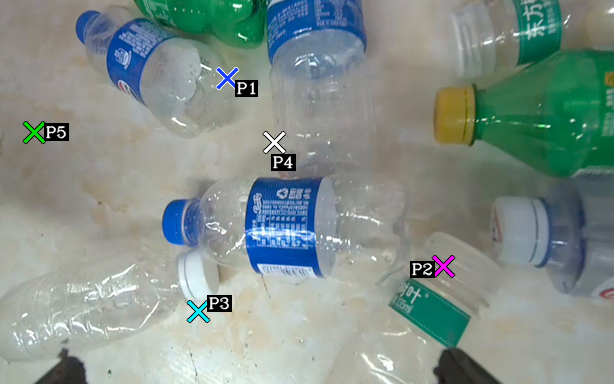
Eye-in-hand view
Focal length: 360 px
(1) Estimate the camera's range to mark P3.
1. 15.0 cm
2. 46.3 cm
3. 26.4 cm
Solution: 3
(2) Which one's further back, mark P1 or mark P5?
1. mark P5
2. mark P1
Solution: 1
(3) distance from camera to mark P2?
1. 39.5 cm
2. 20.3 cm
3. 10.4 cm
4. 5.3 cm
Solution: 2
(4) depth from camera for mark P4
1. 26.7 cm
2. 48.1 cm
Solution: 1
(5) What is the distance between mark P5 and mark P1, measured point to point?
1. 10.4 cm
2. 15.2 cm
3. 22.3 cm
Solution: 3
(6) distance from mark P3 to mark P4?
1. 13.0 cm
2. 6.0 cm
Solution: 1
